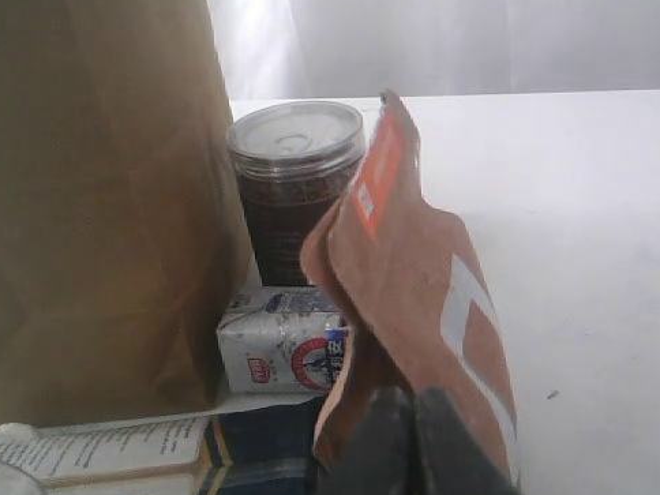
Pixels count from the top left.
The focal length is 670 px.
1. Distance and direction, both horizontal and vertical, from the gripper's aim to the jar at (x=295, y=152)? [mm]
Left by 51 millimetres, then up by 7 millimetres
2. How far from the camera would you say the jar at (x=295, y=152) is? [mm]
~346 millimetres
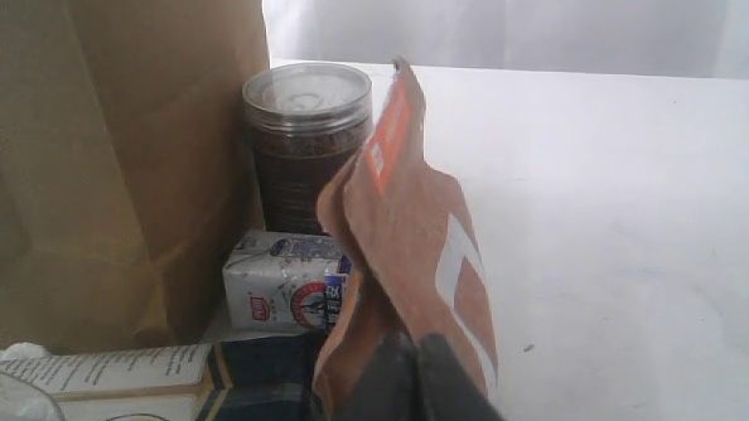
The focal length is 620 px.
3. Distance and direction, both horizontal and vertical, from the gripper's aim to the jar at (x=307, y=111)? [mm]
Left by 51 millimetres, then up by 9 millimetres
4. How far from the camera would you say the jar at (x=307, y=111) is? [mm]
~345 millimetres
